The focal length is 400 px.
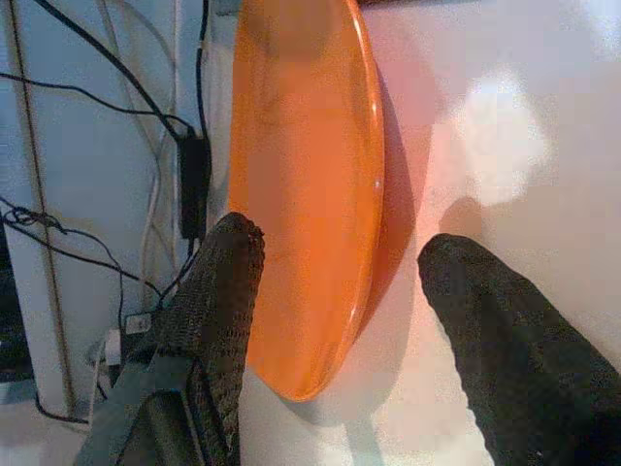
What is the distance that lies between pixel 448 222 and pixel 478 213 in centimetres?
1.1

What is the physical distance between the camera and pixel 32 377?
65.6 cm

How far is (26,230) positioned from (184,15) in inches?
13.31

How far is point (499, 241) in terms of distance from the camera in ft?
0.309

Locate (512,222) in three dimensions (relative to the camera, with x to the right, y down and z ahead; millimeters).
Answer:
(47, -3, 91)

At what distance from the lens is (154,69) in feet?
1.565

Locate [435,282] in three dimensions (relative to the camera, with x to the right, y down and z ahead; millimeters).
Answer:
(31, 12, 99)

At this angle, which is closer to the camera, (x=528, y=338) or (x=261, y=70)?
(x=528, y=338)

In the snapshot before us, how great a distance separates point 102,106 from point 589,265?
523 mm

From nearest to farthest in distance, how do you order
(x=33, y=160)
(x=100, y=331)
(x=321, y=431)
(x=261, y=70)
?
(x=321, y=431) < (x=261, y=70) < (x=33, y=160) < (x=100, y=331)

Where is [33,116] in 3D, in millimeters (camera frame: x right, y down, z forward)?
(-323, -140, 441)

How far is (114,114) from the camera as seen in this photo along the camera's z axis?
0.473 metres

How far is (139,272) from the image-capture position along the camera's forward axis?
0.589m

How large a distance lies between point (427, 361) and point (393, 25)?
10.6 centimetres

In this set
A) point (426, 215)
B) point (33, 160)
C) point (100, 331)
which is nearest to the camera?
point (426, 215)

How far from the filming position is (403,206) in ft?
0.415

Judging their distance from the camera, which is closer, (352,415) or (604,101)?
(604,101)

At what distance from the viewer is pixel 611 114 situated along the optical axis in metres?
0.072

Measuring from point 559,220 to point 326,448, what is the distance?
0.166 metres

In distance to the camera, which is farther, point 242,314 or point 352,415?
point 352,415

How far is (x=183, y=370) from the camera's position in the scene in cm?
6.1

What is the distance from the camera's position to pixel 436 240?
102mm

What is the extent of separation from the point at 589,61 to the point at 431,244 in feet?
0.168
